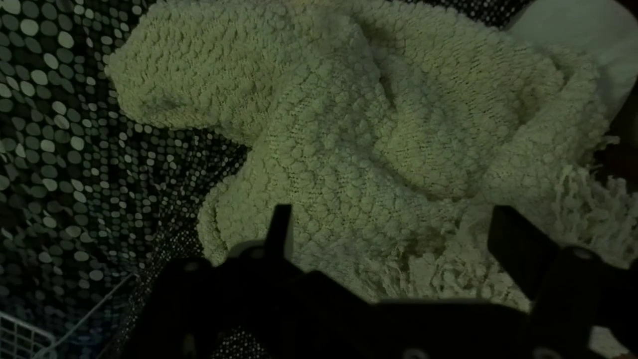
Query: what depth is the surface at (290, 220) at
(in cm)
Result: Around 15.2 cm.
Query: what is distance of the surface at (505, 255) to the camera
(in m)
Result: Around 0.148 m.
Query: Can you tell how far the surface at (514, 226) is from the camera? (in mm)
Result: Around 140 mm.
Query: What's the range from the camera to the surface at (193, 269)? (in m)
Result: Around 0.106 m.
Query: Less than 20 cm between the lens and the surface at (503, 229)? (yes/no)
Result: Yes.
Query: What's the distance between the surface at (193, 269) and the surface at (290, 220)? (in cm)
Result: Around 5.3 cm.
